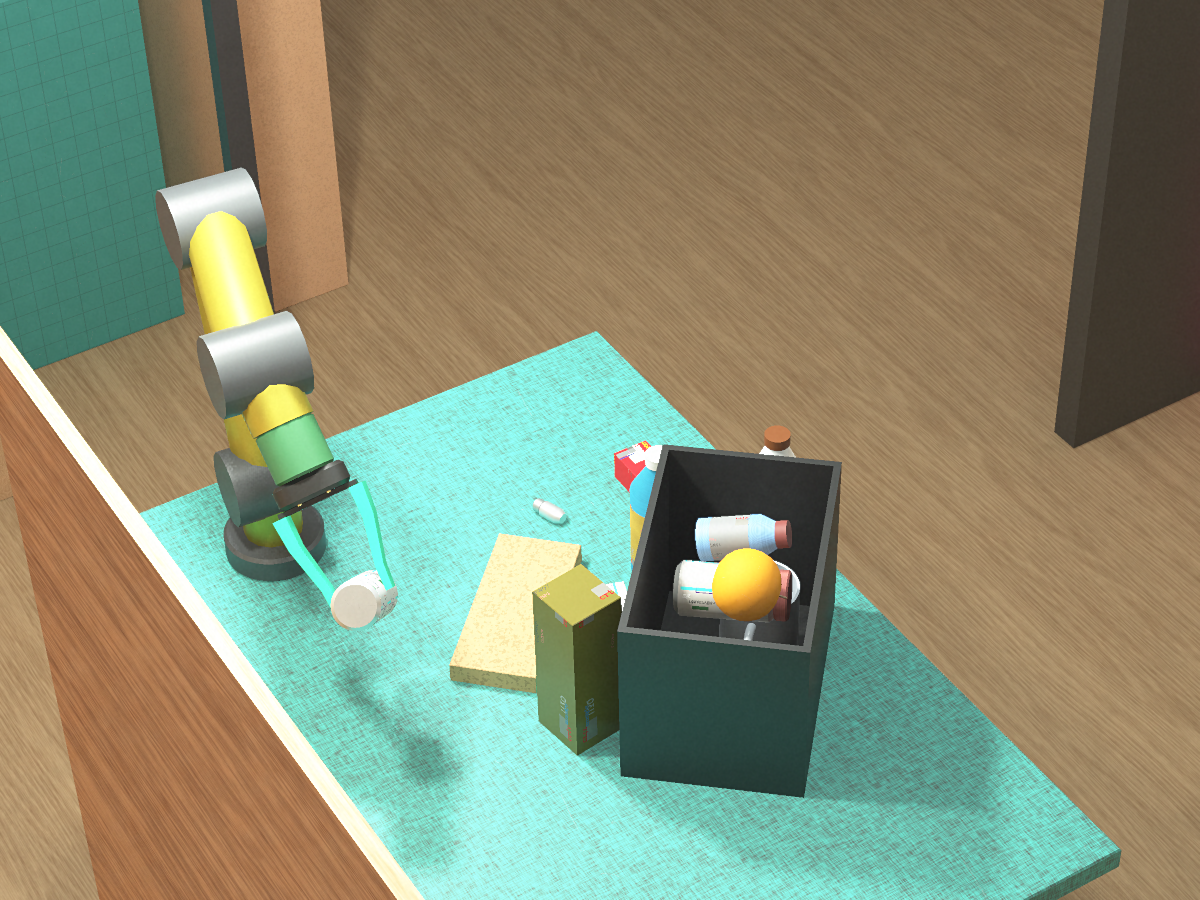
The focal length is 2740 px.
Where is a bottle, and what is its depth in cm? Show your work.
Location: (740, 535)
Opposite edges: (696, 540), (791, 533)
Size in pixels = sqrt((791 - 696)^2 + (540 - 533)^2) = 95 px
Actual size ≈ 10.4 cm
Depth = focal length * actual size / size in pixels = 2740 * 10.4 / 95 = 300.0 cm
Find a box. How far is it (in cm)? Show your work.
Location: (577, 658)
Opposite edges: (536, 662), (617, 658)
Size in pixels = sqrt((617 - 536)^2 + (662 - 658)^2) = 81 px
Actual size ≈ 8.9 cm
Depth = focal length * actual size / size in pixels = 2740 * 8.9 / 81 = 301.1 cm
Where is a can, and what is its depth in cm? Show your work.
Location: (362, 601)
Opposite edges: (335, 620), (383, 586)
Size in pixels = sqrt((383 - 335)^2 + (620 - 586)^2) = 59 px
Actual size ≈ 6.1 cm
Depth = focal length * actual size / size in pixels = 2740 * 6.1 / 59 = 283.3 cm
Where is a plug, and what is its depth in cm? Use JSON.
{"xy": [549, 511], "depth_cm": 327.6}
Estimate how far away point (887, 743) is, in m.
3.004
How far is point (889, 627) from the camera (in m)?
3.141
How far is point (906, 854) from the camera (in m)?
2.884
